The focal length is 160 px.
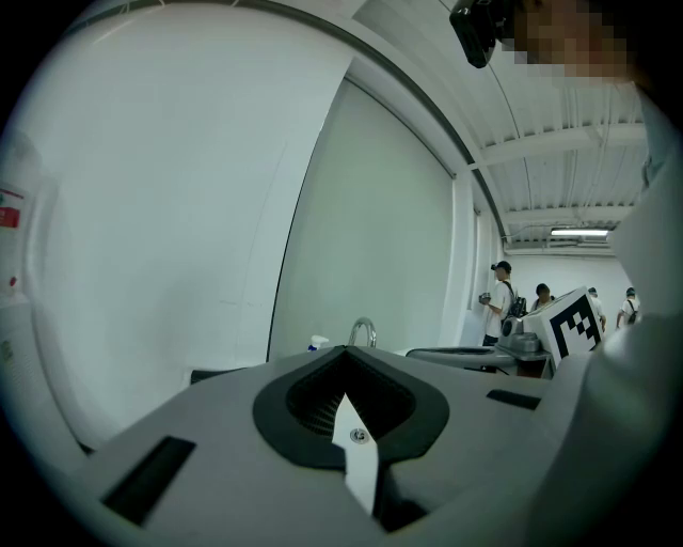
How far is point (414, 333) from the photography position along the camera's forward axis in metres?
1.174

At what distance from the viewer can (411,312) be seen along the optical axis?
1.126 meters

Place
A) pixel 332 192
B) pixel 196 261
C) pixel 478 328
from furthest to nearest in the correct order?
1. pixel 478 328
2. pixel 332 192
3. pixel 196 261

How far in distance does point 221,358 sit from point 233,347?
2.04 inches

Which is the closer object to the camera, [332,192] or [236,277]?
[236,277]

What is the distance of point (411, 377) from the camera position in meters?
0.061

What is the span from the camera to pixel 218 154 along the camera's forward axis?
13.73 inches

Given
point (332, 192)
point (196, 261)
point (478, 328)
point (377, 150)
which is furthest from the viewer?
point (478, 328)

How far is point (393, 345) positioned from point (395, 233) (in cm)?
75.6

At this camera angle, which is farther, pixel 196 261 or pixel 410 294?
pixel 410 294

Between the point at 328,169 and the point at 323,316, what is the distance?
0.716 metres

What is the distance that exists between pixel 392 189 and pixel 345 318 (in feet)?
2.849

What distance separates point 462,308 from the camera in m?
1.412

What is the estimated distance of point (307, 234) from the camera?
0.679 meters

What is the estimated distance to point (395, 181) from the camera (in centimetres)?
99.6

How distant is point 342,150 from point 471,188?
190.1 cm

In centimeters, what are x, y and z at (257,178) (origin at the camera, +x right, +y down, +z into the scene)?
(-26.1, -29.0, 42.4)

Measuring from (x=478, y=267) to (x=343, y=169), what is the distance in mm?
2337

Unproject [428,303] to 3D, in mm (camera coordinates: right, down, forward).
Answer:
(742, 271, 1274)

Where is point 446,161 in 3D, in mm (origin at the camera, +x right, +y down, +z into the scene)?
(1283, -1359, 1541)

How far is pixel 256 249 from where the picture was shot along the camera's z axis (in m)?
0.439

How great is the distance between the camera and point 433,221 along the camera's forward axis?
1311mm

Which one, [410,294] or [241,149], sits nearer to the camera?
[241,149]
